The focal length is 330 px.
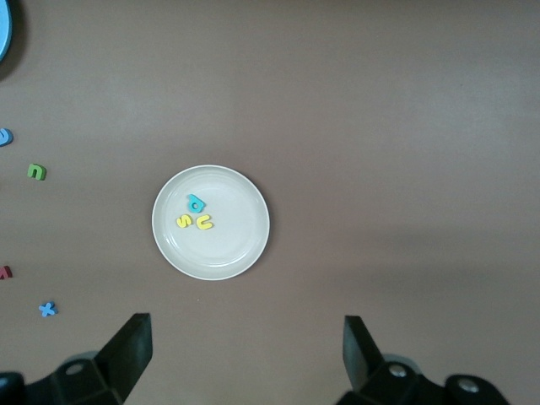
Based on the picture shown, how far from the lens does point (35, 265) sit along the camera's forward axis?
591 mm

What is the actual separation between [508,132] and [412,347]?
0.413m

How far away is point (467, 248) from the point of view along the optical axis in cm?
57.0

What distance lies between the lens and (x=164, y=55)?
1.748 ft

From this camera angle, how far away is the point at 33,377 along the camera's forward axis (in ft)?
2.050

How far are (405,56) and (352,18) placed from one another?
10.5 cm

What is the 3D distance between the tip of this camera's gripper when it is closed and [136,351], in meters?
0.055

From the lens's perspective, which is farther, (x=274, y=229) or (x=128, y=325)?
(x=274, y=229)

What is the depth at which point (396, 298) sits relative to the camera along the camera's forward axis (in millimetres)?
586

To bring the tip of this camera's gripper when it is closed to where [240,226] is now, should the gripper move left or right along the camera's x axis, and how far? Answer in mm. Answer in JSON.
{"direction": "left", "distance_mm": 45}

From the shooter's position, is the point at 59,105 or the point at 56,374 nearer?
the point at 56,374

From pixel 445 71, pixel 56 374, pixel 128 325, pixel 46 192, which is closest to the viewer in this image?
pixel 56 374

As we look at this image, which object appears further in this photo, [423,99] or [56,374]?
[423,99]

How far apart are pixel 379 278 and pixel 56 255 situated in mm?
583

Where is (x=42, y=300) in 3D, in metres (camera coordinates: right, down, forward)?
(-0.427, 0.181, 0.602)

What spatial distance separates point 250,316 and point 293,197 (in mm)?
234

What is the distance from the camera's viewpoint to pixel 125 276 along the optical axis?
59.2 cm

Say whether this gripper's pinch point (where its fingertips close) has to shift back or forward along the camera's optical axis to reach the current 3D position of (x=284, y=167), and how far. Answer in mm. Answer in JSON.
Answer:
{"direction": "forward", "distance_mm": 393}

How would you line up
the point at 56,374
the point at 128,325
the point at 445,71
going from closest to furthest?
the point at 56,374 < the point at 128,325 < the point at 445,71

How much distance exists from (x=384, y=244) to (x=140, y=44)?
532 millimetres

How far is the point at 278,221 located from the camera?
570mm

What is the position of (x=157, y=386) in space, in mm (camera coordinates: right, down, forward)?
(-221, 353, 623)

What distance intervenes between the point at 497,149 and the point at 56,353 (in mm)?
879

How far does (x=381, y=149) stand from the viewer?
1.801 ft

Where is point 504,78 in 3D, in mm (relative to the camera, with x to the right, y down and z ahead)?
(381, -205, 529)

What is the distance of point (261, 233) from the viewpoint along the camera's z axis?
0.560m

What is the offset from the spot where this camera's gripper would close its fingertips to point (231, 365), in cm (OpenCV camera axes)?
(-6.6, 24.6, 44.9)
